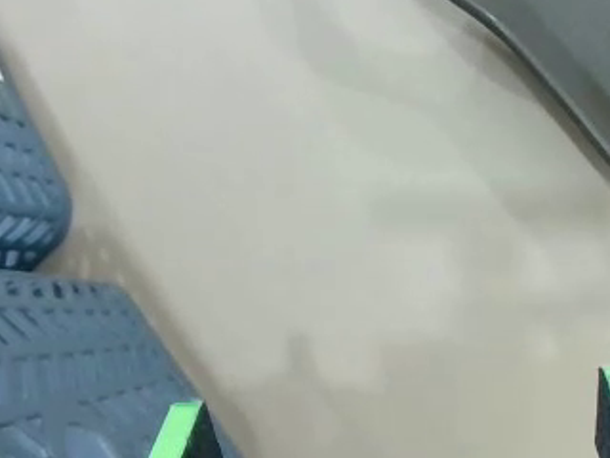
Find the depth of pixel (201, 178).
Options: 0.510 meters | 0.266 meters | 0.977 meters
0.266 meters
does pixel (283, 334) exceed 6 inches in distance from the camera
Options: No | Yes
Yes
